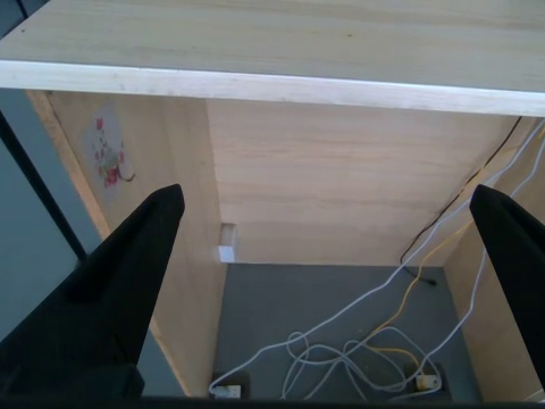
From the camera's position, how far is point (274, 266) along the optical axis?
1.216m

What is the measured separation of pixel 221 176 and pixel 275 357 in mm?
516

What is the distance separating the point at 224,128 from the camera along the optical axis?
0.850 meters

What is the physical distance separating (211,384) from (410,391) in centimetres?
52.8

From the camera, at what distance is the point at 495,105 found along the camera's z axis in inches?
8.40

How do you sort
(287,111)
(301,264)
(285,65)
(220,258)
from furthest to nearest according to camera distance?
(301,264) > (220,258) > (287,111) > (285,65)

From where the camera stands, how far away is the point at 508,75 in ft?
0.737

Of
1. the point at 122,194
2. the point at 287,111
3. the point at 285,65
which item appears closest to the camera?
the point at 285,65

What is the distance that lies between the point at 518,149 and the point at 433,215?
28.9 centimetres

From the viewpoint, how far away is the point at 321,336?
107.5 centimetres

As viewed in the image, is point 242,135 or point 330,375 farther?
point 330,375

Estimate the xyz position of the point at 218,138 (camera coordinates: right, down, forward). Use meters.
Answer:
(-0.118, -0.148, 0.869)

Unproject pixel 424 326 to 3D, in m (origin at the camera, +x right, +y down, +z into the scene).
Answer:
(0.452, 0.364, 1.087)

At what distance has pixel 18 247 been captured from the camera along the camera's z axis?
1271mm

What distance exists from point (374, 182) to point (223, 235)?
431mm

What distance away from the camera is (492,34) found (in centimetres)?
28.4

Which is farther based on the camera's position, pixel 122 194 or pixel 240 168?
pixel 240 168

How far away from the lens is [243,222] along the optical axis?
3.528ft

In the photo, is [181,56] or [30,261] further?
[30,261]

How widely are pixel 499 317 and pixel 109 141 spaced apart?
0.978 meters

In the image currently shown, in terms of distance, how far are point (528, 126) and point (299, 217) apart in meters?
0.592

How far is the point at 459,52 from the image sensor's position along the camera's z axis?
250 millimetres

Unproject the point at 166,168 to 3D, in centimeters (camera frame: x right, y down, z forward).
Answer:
(-14.5, -4.9, 54.3)
